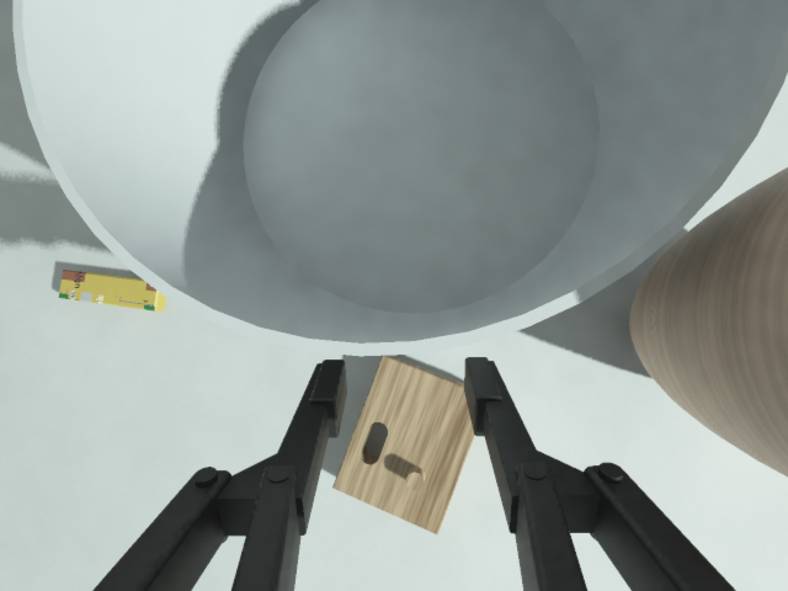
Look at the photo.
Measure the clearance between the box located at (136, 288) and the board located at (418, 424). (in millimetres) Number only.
108
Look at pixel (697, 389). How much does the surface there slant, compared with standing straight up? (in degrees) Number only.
3
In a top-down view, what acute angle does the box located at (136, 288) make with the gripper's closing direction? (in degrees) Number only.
9
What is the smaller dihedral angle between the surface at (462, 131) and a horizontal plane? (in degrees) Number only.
0
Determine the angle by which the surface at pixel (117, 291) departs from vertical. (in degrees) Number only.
90
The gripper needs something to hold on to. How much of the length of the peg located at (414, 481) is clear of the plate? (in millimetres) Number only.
8
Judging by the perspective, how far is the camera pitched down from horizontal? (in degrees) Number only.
82
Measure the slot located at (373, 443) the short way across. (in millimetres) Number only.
9
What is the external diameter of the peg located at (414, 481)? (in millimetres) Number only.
7
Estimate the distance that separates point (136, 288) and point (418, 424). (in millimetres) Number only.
146
